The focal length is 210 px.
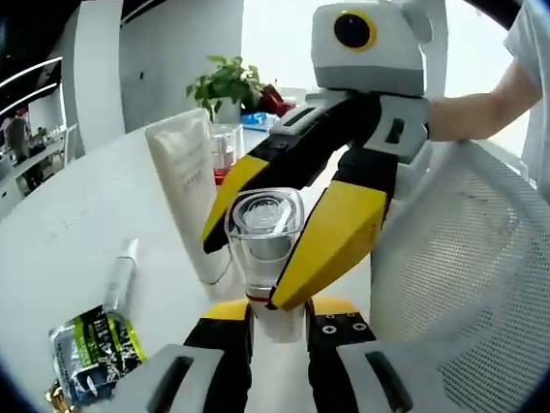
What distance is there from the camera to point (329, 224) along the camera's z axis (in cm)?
6.3

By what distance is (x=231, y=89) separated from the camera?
30.74 inches

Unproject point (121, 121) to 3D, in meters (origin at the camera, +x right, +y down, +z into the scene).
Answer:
(-2.171, -1.174, 2.105)

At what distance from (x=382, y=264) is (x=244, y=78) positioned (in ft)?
2.944

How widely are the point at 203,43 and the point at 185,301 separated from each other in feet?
9.346

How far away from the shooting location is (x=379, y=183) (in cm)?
6.6

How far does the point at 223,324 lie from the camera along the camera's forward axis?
0.081 m

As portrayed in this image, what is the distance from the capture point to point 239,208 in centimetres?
8.3

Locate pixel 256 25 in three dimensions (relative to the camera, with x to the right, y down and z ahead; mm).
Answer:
(-231, -2092, 1686)

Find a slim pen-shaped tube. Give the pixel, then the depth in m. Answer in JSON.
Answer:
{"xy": [119, 277], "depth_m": 0.182}

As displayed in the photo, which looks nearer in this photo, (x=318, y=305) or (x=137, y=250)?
(x=318, y=305)

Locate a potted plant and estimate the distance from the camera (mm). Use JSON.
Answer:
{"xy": [224, 83], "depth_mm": 764}

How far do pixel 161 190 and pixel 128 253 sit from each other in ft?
0.691

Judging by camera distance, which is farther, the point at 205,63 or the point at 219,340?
the point at 205,63

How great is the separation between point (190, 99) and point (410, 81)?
2.921 m

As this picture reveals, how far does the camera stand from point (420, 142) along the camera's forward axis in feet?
0.237

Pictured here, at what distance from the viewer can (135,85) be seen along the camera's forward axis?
7.378 ft

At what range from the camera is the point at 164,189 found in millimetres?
122

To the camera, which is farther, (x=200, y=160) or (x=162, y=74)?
(x=162, y=74)

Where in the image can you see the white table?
[71, 210]
